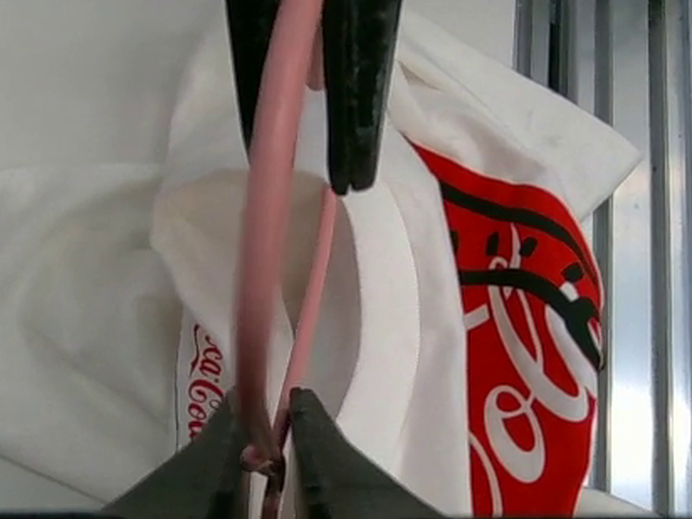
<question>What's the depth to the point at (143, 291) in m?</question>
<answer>0.291 m</answer>
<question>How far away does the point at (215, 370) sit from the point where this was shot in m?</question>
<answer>0.242 m</answer>
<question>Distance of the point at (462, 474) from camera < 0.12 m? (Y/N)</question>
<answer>N</answer>
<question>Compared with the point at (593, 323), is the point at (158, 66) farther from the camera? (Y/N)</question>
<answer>Y</answer>
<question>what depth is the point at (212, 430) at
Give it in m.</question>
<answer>0.110 m</answer>
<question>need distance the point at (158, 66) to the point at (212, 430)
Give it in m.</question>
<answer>0.282 m</answer>
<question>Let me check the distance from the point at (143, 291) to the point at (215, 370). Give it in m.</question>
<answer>0.070 m</answer>
